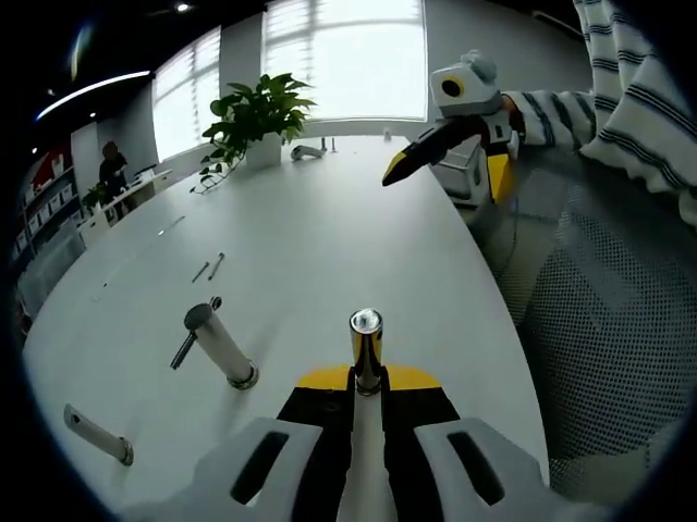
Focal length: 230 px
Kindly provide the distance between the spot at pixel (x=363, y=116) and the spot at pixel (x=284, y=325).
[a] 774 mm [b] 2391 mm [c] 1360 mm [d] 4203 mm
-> b
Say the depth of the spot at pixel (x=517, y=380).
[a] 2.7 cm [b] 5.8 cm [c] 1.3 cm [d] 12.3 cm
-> d
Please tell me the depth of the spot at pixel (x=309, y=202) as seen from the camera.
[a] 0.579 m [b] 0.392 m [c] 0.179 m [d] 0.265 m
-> b
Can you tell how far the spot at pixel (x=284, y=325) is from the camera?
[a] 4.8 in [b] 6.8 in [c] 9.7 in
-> b
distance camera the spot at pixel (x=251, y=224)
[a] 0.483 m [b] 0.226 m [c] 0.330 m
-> c
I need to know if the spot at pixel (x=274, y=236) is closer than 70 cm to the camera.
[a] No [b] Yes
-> b
